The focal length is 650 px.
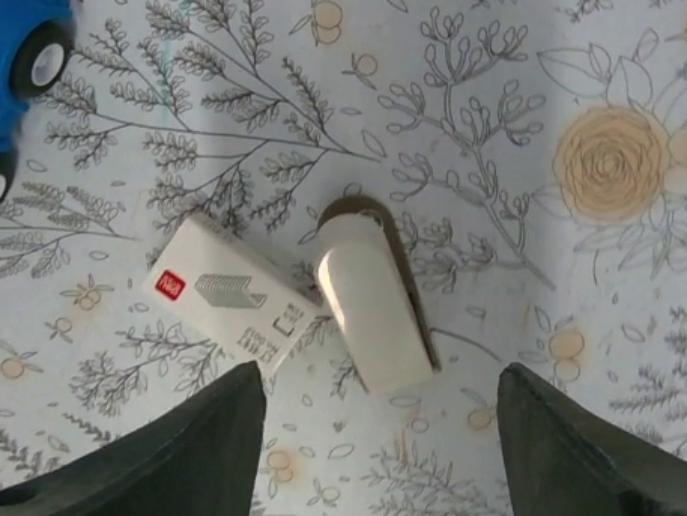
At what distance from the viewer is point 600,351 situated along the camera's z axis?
9.11 inches

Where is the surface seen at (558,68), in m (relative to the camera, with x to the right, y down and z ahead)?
(0.072, -0.063, 0.216)

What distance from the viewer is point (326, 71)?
0.222 meters

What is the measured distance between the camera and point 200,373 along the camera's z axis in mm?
245

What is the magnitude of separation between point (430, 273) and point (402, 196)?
29 mm

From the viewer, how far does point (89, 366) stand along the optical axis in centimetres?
24.7

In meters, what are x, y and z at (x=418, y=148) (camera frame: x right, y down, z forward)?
(0.026, -0.037, 0.224)

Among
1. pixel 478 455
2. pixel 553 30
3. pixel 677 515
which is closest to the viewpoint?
pixel 677 515

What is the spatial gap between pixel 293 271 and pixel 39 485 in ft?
0.510

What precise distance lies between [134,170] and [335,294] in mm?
93

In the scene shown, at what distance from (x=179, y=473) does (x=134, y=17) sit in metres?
0.180

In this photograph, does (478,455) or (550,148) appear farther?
(478,455)

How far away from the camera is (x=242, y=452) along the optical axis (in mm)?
124

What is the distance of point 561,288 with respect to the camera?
22.8cm

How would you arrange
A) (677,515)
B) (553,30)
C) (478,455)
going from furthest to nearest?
(478,455)
(553,30)
(677,515)

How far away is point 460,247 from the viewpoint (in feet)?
0.751

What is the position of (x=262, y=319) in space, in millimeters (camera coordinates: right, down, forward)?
(-27, 21, 222)

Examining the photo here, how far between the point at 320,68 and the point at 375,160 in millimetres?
35

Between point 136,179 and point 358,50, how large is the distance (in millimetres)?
89

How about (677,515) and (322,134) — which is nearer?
(677,515)

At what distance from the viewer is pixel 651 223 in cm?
22.2

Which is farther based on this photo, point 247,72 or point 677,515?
point 247,72

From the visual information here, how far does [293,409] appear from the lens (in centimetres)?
24.4
